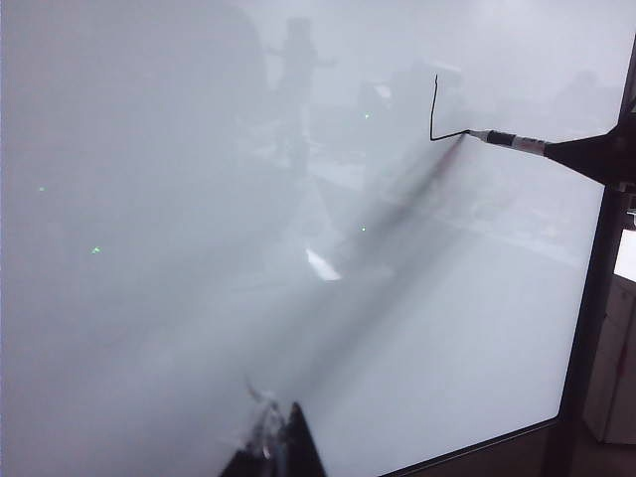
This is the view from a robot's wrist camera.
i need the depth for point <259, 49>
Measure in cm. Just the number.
37.3

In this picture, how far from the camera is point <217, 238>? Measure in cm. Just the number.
41.3

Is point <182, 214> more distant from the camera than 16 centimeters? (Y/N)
Y

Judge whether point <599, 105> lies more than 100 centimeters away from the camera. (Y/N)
N

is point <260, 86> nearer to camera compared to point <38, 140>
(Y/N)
N

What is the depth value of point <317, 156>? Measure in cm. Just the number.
42.8

